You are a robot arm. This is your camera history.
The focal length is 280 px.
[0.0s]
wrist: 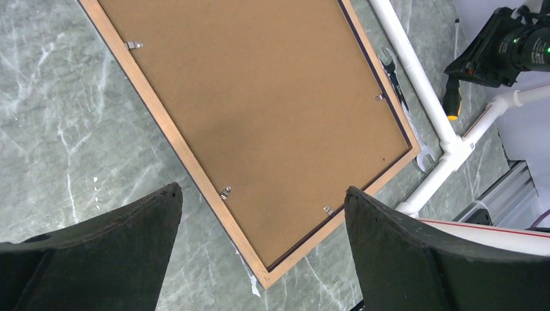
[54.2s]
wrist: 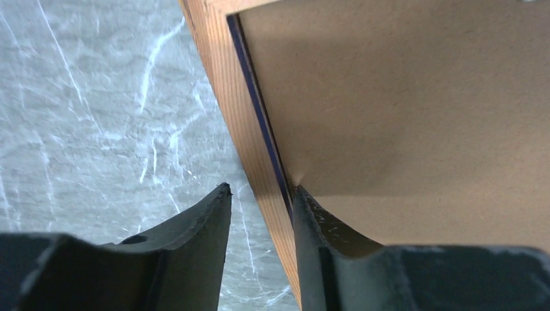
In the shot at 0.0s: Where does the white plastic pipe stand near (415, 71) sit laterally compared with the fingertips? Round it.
Should be 24 centimeters to the right.
